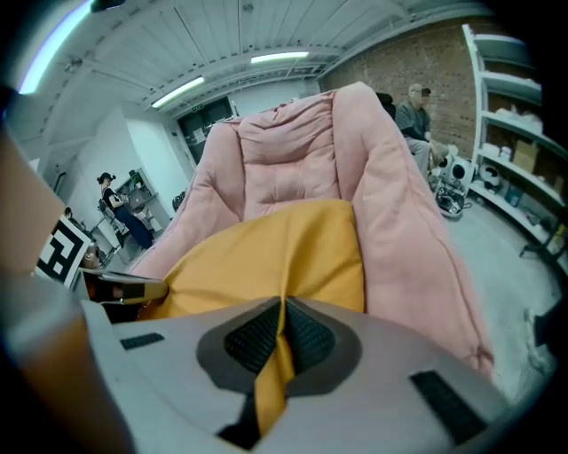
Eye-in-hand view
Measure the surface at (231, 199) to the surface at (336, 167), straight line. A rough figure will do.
361 millimetres.
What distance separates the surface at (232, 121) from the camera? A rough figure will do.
458 millimetres.
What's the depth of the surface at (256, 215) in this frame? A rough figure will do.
459 millimetres.
